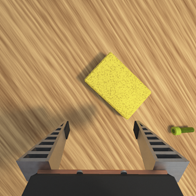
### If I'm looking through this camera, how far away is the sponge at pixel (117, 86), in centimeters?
19.7 centimeters from the camera.

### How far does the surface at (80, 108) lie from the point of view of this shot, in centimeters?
The depth is 21.6 centimeters.

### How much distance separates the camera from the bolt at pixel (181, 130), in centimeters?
The depth is 22.8 centimeters.

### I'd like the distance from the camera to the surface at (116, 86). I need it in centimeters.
The surface at (116, 86) sits about 19.7 centimeters away.

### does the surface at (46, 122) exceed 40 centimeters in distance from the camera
no

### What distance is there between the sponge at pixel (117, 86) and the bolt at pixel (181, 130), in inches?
5.9 inches

